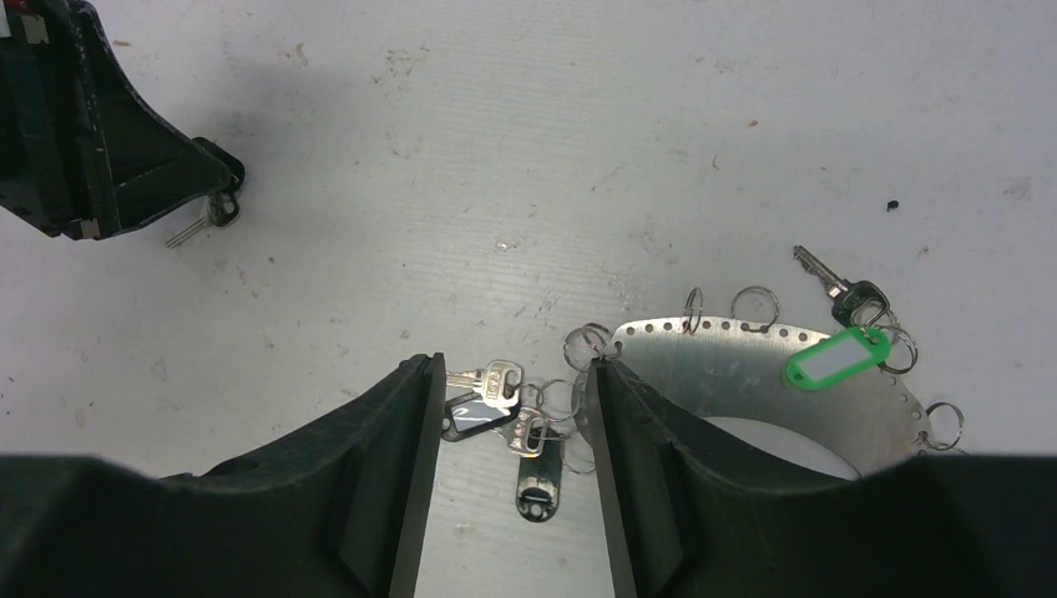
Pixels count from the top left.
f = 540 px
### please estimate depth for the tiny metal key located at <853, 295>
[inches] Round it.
11 inches

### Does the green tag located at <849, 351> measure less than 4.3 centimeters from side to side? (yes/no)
Yes

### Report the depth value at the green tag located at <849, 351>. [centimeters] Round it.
26 centimeters

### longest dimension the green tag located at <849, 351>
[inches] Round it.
2 inches

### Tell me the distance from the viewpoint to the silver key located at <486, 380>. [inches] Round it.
11 inches

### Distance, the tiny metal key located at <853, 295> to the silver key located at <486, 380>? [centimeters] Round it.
19 centimeters

